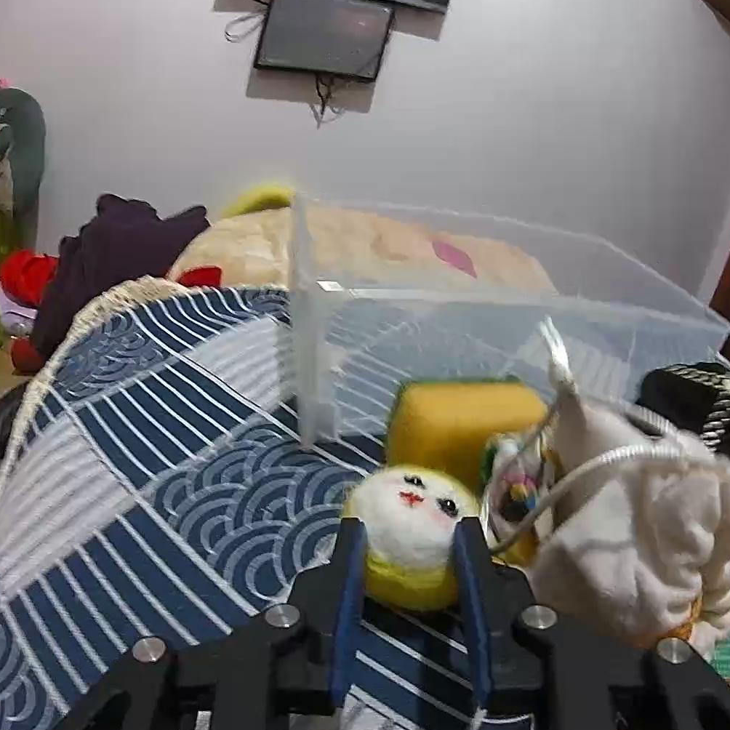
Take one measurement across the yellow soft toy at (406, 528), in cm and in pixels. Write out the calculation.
True size ≈ 4.0 cm
Opposite edges: (388, 604), (421, 467)
Apparent size = √((421 − 388)² + (604 − 467)²) = 141 px
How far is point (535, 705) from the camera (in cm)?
6.5
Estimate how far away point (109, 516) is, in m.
0.142
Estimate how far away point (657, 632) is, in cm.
8.1
